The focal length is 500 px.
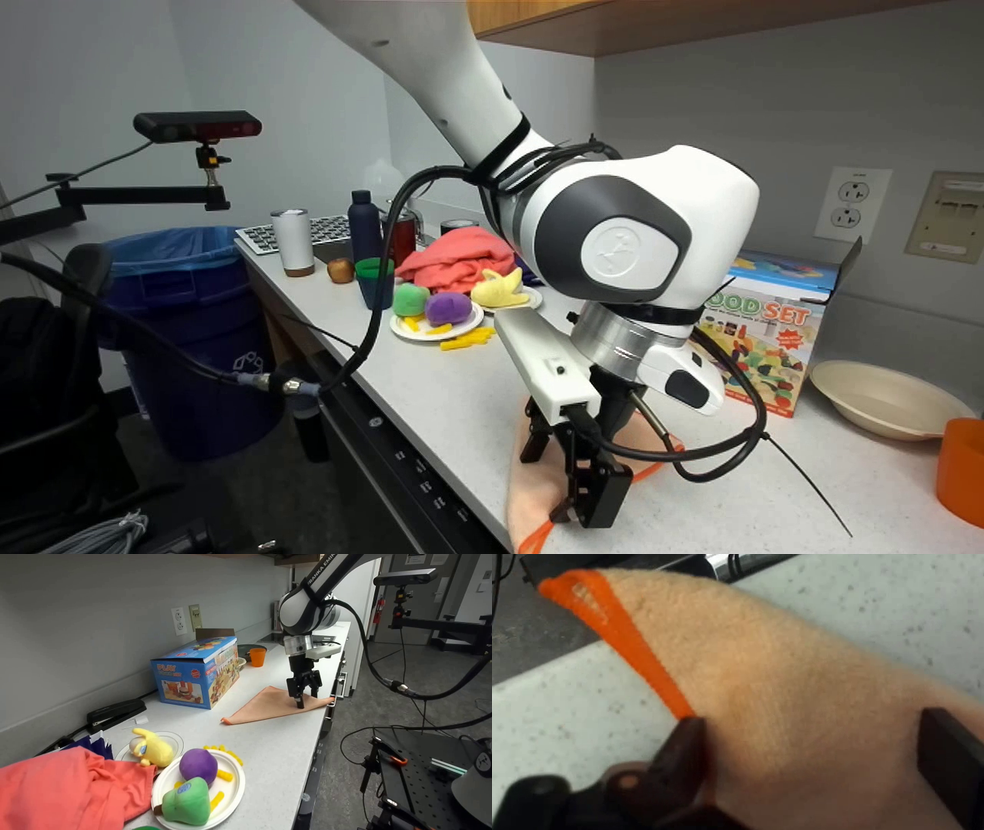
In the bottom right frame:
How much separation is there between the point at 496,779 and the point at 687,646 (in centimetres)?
7.5

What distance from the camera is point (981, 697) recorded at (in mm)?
177

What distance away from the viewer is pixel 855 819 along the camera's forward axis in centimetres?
15.9

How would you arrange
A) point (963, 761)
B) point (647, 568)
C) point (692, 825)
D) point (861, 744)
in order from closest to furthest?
point (692, 825) < point (963, 761) < point (861, 744) < point (647, 568)

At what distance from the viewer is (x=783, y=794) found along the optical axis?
153 millimetres

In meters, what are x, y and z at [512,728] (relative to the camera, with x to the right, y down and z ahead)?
(-0.072, 0.012, 0.157)

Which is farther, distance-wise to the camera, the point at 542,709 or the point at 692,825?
the point at 542,709

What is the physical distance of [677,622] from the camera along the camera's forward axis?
0.150 meters

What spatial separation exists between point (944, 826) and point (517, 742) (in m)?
0.137

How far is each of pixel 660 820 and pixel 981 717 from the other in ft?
0.365

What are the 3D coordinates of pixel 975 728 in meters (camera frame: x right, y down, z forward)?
(0.074, 0.011, 0.161)

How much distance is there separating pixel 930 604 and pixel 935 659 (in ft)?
0.063

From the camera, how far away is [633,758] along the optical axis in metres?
0.162

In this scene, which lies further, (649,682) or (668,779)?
(649,682)

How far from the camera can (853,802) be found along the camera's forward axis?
0.157m

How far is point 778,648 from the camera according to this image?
15.1 centimetres

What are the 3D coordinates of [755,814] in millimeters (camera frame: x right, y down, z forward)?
(5, 38, 156)

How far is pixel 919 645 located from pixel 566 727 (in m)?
0.121

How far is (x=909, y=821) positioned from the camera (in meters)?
0.161

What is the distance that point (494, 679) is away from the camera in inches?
39.62

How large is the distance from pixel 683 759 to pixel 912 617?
0.096 m

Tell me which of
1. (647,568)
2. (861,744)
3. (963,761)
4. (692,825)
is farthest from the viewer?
(647,568)

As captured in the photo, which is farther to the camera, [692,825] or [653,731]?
[653,731]
